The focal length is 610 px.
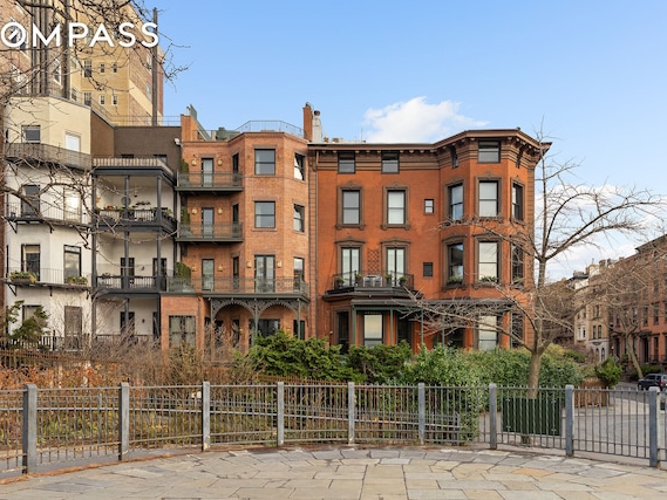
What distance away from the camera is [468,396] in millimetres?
14649

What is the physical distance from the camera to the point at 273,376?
17.7m

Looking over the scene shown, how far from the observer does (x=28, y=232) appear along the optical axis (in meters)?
32.1

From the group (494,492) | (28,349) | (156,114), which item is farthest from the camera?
(156,114)

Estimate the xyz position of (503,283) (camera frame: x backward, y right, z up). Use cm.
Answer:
(-3172, 876, -175)

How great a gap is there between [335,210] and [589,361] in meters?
16.6

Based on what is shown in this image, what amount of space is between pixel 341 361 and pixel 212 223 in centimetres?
1563

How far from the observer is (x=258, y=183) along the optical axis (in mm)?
34349

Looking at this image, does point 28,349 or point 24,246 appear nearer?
point 28,349

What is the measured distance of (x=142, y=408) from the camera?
13.2 meters

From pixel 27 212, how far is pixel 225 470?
25.8 m

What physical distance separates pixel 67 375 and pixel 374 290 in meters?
19.2

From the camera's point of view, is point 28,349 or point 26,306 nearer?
point 28,349

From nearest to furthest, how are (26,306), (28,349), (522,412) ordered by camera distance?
(522,412)
(28,349)
(26,306)

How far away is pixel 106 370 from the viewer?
18.5 m

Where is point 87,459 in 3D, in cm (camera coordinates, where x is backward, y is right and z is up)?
(-1167, -471, -402)

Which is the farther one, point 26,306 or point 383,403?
point 26,306

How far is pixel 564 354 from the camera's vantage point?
29.8 metres

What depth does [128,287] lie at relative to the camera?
110 feet

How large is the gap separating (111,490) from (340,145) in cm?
2731

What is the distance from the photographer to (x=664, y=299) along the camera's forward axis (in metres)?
57.4

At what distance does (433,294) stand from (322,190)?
8.67 m

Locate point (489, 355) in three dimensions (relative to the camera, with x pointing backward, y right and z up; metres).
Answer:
(-26.47, 6.71, -4.54)
